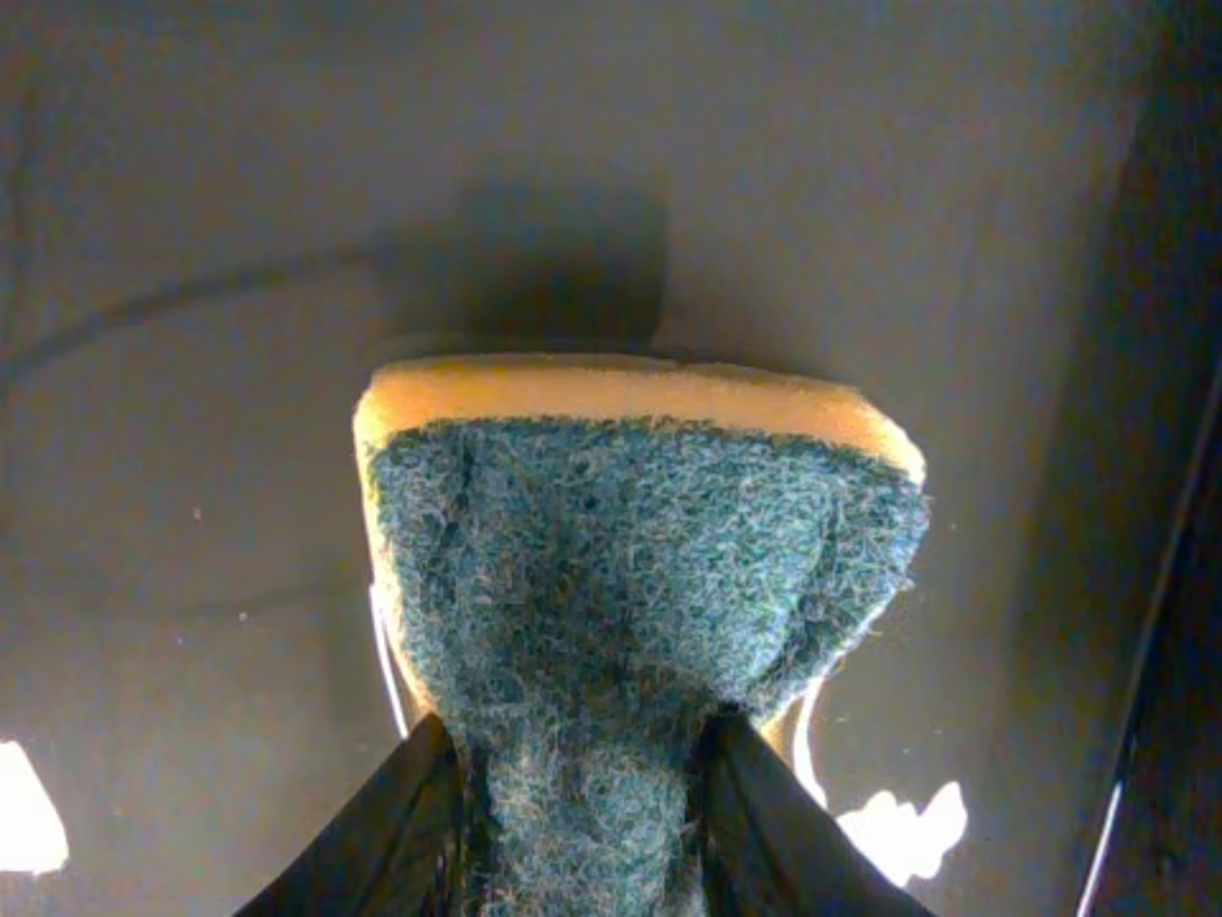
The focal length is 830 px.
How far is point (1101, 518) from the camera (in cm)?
10.3
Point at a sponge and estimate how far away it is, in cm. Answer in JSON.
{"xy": [645, 518], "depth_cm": 7.5}
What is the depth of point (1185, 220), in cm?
9.6
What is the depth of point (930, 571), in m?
0.104
